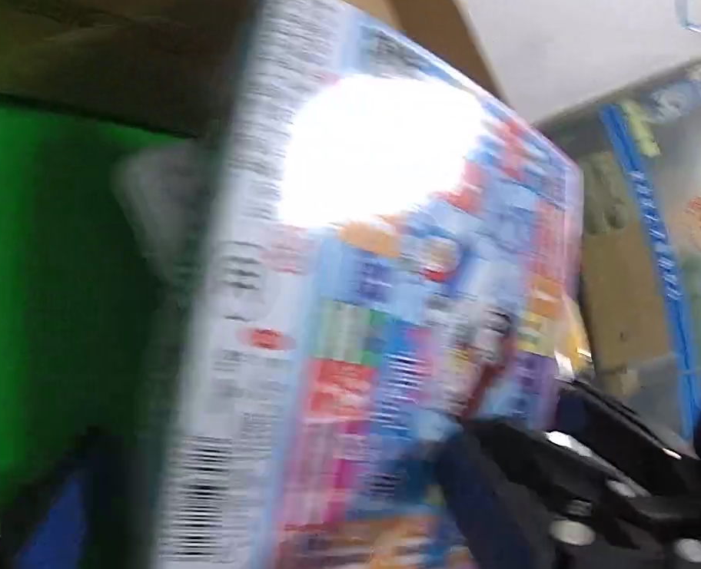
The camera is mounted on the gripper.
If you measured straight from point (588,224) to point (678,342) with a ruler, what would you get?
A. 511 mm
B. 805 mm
B. 805 mm
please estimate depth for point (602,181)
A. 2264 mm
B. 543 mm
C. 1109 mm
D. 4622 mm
A. 2264 mm
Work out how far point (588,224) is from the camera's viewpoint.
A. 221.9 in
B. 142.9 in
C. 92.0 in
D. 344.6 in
C. 92.0 in
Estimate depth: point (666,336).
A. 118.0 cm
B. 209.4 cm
B. 209.4 cm
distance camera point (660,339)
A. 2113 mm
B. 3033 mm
A. 2113 mm
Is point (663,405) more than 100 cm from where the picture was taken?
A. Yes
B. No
A. Yes
